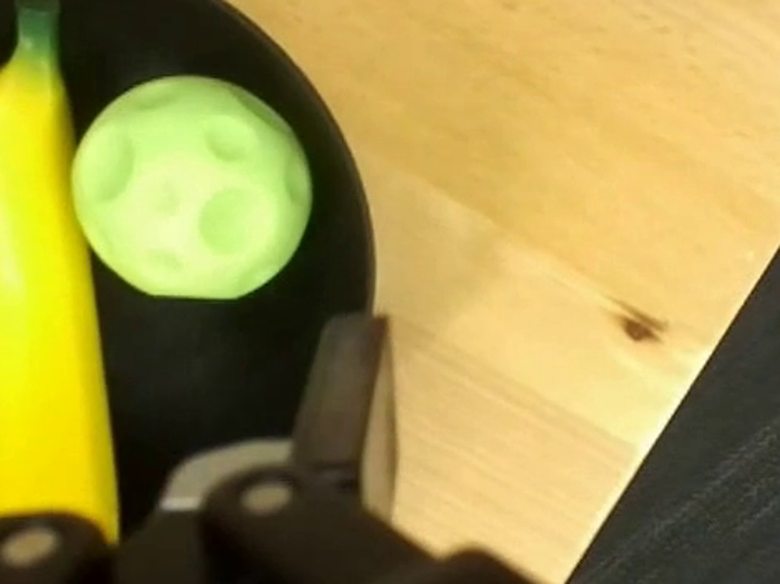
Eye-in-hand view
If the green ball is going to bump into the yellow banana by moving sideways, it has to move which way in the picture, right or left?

Left.

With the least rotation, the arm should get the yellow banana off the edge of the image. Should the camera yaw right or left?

Right.

